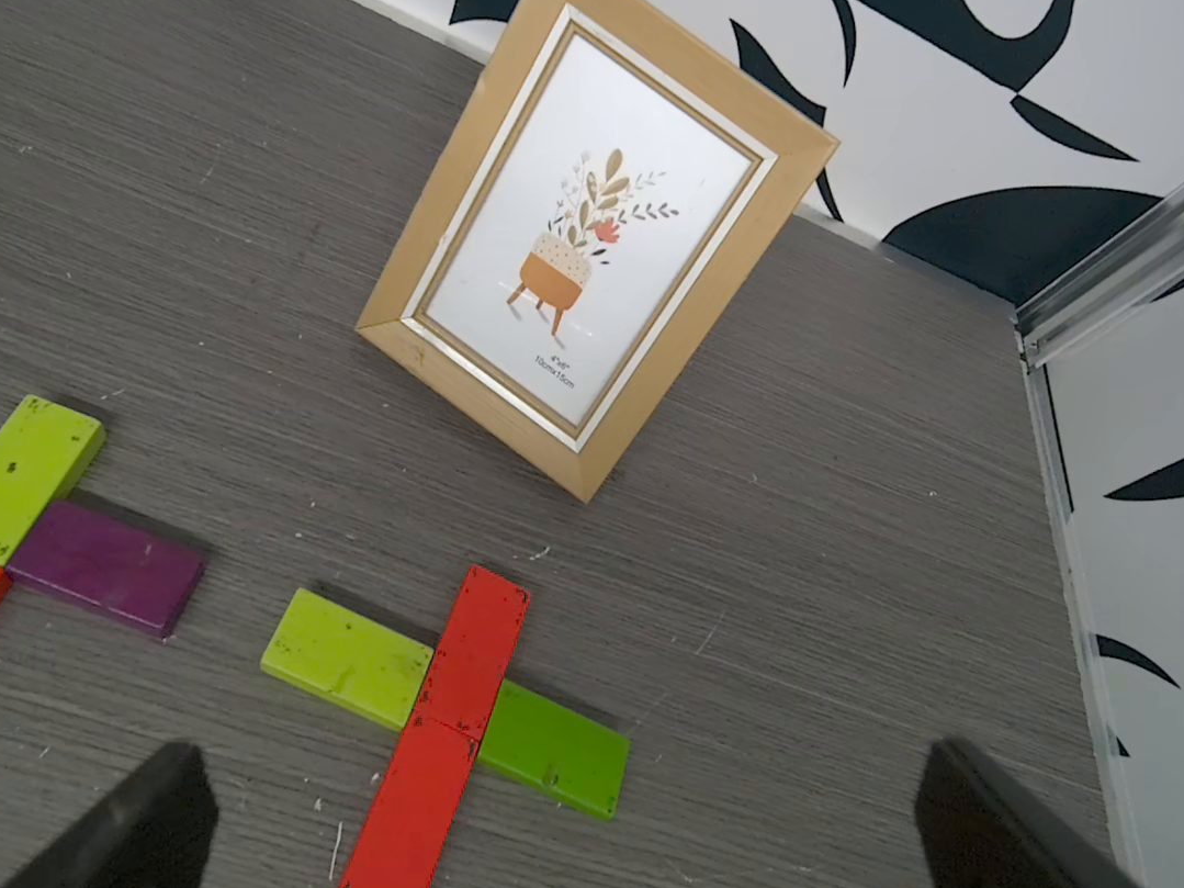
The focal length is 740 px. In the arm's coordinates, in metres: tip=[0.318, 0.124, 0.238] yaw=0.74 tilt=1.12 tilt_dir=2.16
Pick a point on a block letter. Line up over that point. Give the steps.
Block letter: at (454, 718)
Spot straight below the gripper: (405, 876)
Gap right in the picture ≈ 0.012 m
Gap up in the picture ≈ 0.049 m
Picture right, in the arm's axes = (cos(yaw), sin(yaw)) = (cos(0.74), sin(0.74)) = (0.738, 0.674)
Picture up, in the arm's axes = (-sin(yaw), cos(yaw)) = (-0.674, 0.738)
Move = gap right * picture right + gap up * picture up = 0.012 * (0.738, 0.674) + 0.049 * (-0.674, 0.738) = (-0.024, 0.044) m
New position = tip + move = (0.318, 0.124) + (-0.024, 0.044) = (0.294, 0.168) m
Distance to move = sqrt((-0.024)^2 + 0.044^2) = 0.050 m
Lined up before the move (within 0.02 m)? 0.050 >= 0.02, so no
